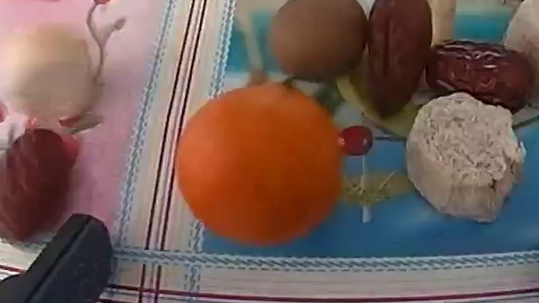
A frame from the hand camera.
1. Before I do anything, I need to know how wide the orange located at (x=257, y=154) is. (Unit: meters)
0.032 meters or so.
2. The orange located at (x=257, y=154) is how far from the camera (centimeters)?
About 9.2 centimeters.
